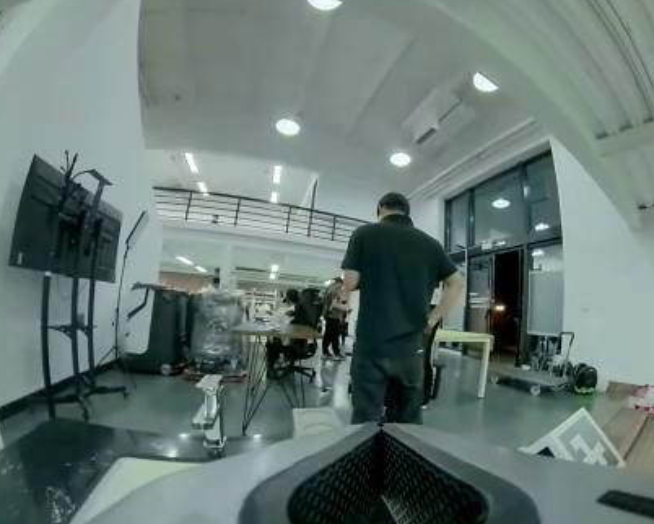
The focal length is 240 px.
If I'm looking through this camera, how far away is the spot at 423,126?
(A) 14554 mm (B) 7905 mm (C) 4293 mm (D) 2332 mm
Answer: C
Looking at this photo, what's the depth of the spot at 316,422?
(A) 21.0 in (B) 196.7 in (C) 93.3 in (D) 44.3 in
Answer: A
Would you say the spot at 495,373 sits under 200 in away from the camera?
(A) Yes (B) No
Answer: A
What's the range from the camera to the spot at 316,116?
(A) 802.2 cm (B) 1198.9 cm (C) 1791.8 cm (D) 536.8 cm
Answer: D
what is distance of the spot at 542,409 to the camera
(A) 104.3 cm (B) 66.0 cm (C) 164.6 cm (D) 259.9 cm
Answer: C
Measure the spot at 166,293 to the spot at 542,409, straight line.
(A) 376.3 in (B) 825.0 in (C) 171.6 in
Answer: C
